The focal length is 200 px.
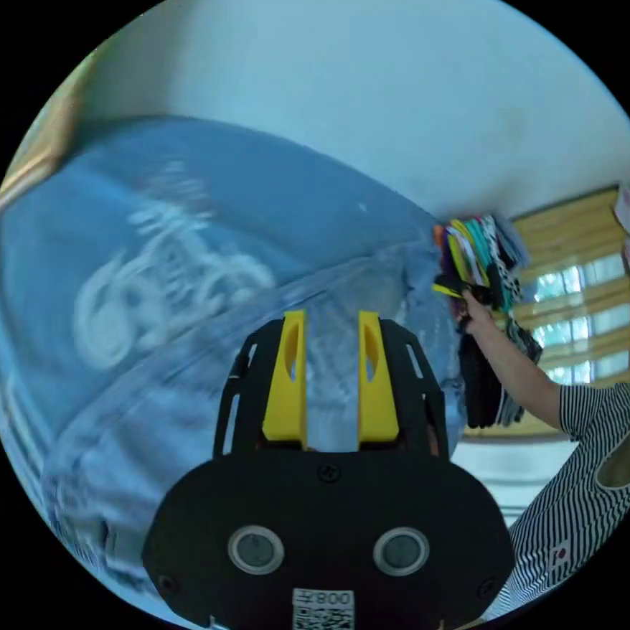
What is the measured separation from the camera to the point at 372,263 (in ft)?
0.944

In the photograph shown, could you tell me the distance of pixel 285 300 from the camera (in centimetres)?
19.4

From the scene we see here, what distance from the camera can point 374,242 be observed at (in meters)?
0.305

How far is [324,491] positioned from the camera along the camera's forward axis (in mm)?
41

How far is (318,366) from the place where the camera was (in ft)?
0.656

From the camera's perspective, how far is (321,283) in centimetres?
22.5

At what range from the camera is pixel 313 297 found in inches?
8.50

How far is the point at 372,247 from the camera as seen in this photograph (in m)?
0.298

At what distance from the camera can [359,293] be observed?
0.257 m
